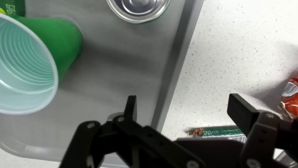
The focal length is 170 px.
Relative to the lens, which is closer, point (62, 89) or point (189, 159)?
point (189, 159)

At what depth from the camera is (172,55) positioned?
26.1cm

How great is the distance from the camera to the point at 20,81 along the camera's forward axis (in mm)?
190

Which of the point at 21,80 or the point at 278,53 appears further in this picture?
the point at 278,53

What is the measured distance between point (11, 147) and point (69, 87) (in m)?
0.182

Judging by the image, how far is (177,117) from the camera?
12.71 inches

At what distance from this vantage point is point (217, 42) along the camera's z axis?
0.260 m

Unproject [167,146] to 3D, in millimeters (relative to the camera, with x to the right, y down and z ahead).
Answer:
(8, 30, 80)

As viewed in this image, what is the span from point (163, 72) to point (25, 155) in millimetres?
316

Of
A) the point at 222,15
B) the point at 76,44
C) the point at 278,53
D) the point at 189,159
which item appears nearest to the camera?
the point at 189,159

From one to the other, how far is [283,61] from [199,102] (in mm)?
149

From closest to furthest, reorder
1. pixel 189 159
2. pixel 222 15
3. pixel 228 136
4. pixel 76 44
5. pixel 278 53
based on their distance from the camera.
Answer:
pixel 189 159 → pixel 76 44 → pixel 222 15 → pixel 278 53 → pixel 228 136

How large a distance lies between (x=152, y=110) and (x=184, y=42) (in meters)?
0.135

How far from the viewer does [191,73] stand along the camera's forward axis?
0.926ft

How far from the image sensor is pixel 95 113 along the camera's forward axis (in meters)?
0.310

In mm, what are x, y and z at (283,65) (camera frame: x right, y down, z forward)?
(218, -27, 279)

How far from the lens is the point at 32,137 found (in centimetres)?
33.1

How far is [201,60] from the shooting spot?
0.894 feet

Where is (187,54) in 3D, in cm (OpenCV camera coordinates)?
(5.8, -4.3, 26.7)

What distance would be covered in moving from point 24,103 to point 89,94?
12.3 centimetres

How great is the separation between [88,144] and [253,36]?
0.891 feet

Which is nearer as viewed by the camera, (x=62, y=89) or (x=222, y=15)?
(x=222, y=15)

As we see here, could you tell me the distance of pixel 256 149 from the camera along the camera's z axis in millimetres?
77
